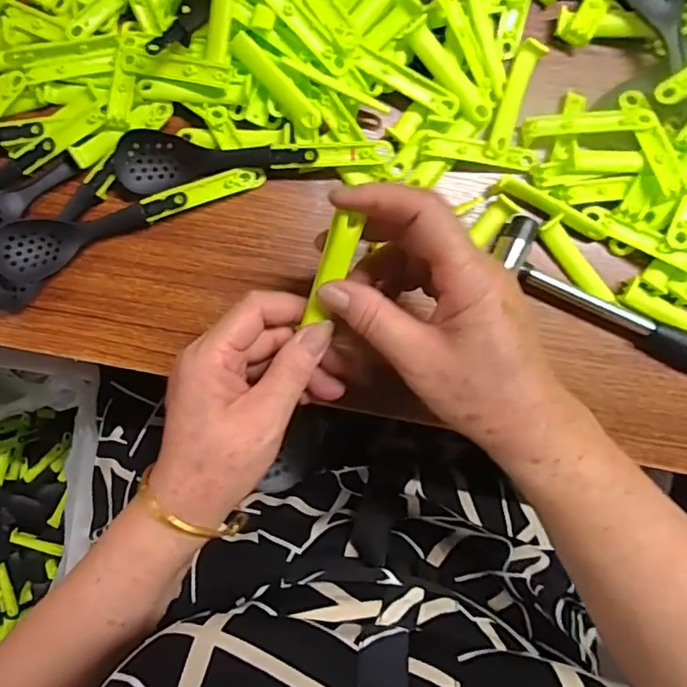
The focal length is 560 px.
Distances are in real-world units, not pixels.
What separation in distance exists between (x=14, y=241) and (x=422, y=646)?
32.9 cm

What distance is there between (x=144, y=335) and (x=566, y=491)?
261 millimetres

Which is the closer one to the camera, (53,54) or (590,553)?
(590,553)

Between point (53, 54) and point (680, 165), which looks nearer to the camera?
point (53, 54)

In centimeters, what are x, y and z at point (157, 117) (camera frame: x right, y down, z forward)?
(-12.6, -15.2, 35.8)

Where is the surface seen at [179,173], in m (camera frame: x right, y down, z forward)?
(-0.113, -0.116, 0.367)

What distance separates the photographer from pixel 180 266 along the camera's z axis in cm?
37.1

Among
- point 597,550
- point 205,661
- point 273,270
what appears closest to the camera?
point 205,661

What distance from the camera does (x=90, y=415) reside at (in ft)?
1.742

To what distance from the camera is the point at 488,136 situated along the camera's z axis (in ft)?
1.275

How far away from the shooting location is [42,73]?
0.347 meters

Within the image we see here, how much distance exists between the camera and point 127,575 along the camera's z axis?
28.5cm

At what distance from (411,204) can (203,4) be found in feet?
0.689

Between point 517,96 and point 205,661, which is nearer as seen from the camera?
point 205,661

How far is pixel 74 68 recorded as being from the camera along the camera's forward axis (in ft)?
1.159

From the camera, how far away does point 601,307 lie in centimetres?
39.7

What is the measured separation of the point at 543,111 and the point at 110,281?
0.309 meters

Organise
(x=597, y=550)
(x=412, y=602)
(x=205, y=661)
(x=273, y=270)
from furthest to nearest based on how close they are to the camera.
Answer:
1. (x=273, y=270)
2. (x=412, y=602)
3. (x=597, y=550)
4. (x=205, y=661)

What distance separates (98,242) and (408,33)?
24.3cm

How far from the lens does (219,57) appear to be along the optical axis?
0.349m

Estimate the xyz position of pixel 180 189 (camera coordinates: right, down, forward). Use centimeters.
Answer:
(-11.0, -10.2, 35.7)

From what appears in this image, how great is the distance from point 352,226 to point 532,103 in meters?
0.184

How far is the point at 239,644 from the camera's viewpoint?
240 mm
